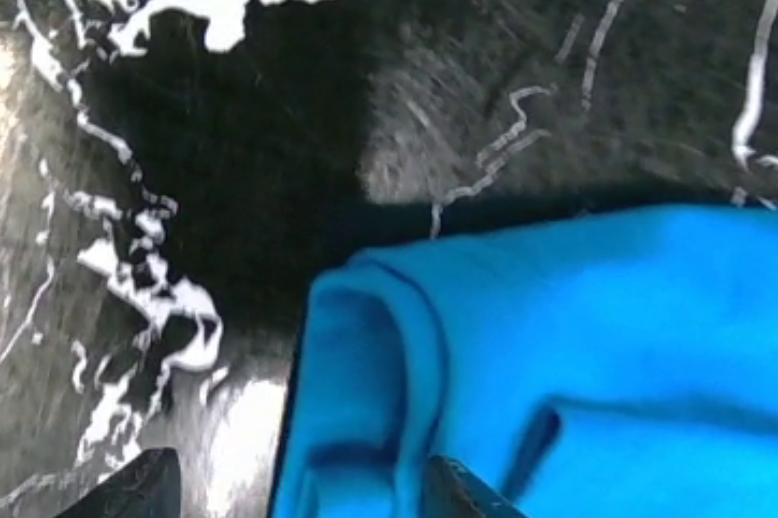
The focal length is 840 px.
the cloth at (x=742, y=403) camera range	16.8 cm.
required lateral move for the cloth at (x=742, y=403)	Right.
